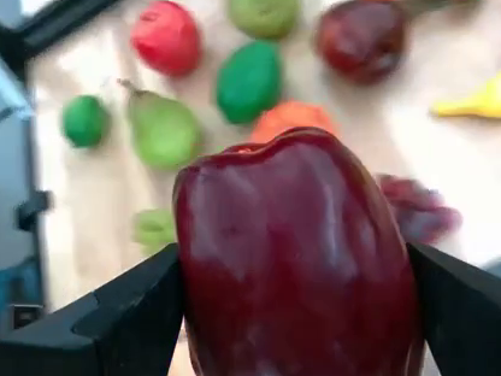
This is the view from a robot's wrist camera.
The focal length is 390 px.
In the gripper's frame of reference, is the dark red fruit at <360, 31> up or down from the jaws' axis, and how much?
Jog 3 inches up.
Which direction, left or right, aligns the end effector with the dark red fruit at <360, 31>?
I'd say right.
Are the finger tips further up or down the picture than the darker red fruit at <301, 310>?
In the picture, the finger tips appear further up.
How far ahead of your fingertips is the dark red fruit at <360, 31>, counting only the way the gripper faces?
10 inches ahead.
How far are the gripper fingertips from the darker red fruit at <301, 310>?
About 1 inch from the darker red fruit at <301, 310>.
